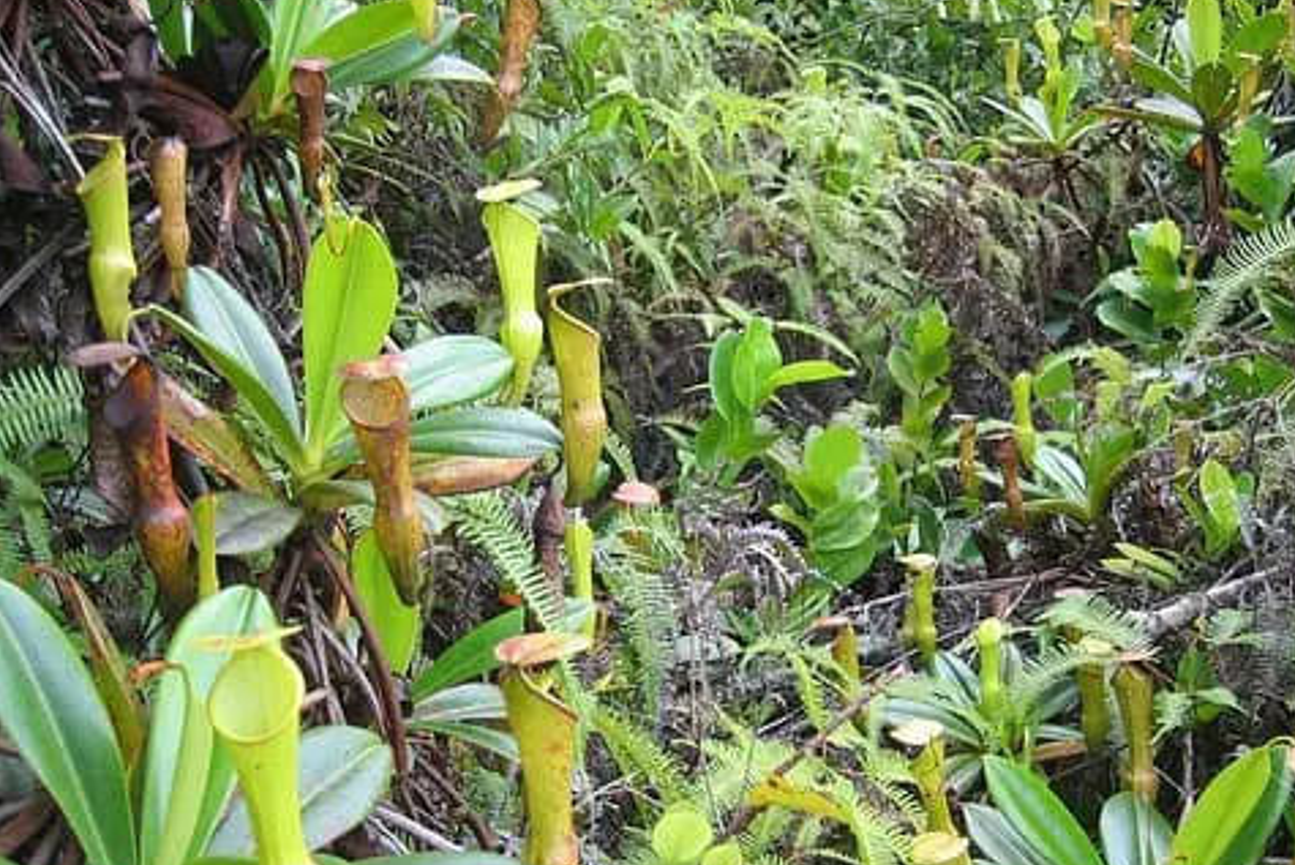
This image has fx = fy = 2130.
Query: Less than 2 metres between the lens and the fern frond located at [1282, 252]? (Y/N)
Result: Y
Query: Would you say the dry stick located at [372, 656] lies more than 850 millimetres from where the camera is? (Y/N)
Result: Y
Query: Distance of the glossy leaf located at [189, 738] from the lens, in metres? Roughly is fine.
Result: 0.92
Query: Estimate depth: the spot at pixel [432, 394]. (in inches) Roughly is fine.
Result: 45
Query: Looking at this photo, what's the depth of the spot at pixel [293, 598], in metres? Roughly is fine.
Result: 1.13
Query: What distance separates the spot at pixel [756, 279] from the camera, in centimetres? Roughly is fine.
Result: 235
